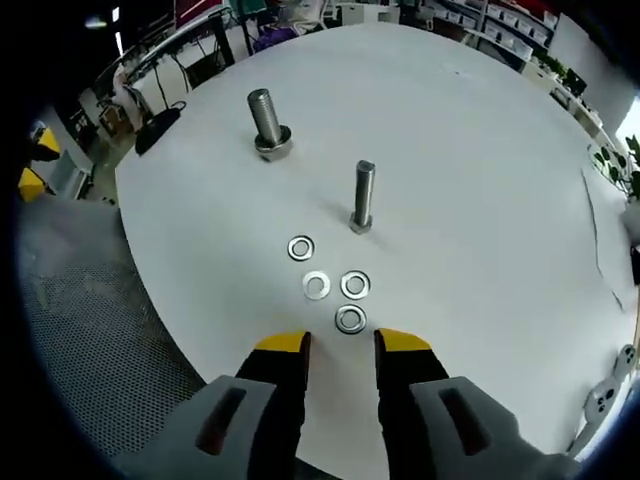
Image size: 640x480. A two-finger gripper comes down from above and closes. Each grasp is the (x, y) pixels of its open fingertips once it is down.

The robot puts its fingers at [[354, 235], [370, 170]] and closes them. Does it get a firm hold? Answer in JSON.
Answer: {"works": true}

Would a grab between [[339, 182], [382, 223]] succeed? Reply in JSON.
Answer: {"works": true}

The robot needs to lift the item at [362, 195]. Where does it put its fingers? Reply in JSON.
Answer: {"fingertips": [[344, 198], [382, 202]]}

